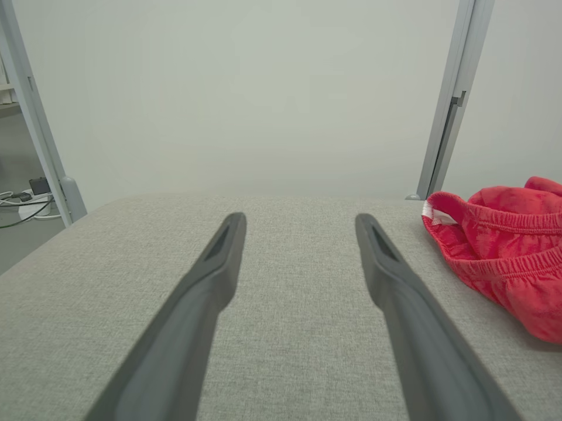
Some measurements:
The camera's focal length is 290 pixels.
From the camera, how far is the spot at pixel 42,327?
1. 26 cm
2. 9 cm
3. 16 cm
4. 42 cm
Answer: 1
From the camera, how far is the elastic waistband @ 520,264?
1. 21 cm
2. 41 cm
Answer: 1
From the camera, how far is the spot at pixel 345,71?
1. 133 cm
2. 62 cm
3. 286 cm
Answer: 2
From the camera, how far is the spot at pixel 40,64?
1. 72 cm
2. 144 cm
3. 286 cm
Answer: 1
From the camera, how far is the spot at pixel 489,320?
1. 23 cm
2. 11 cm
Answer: 1
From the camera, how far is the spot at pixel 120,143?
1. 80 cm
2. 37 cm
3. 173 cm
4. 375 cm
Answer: 1
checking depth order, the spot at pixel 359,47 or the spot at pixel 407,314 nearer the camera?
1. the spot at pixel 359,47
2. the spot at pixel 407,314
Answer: 2
